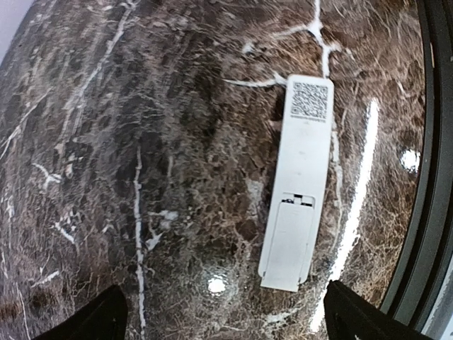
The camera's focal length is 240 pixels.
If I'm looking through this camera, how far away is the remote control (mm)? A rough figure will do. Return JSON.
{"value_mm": 157}

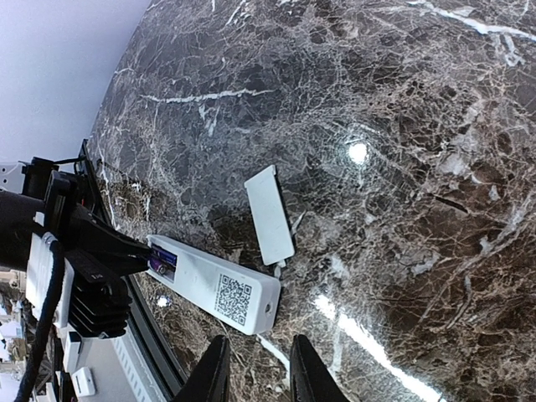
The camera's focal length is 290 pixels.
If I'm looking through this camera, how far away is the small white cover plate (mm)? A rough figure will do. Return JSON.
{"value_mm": 181}

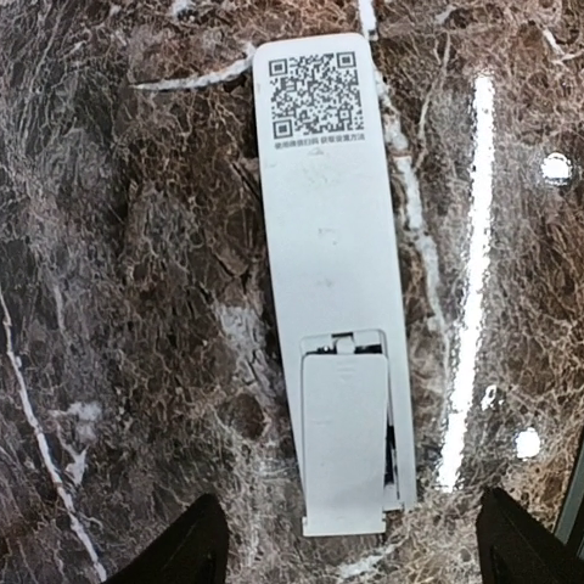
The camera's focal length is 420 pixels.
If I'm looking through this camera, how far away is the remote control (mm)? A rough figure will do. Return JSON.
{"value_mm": 113}

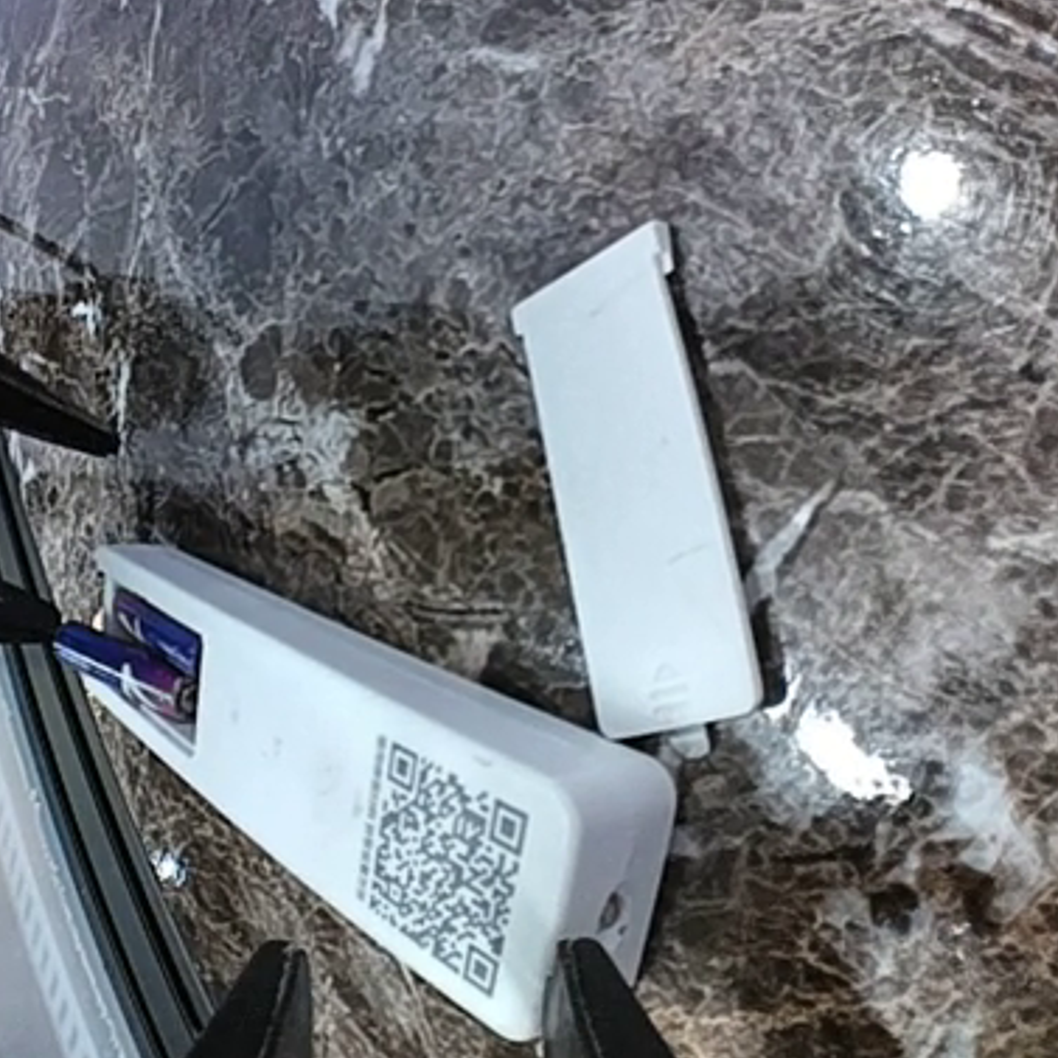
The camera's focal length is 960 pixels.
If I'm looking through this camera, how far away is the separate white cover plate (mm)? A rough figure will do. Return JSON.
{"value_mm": 115}

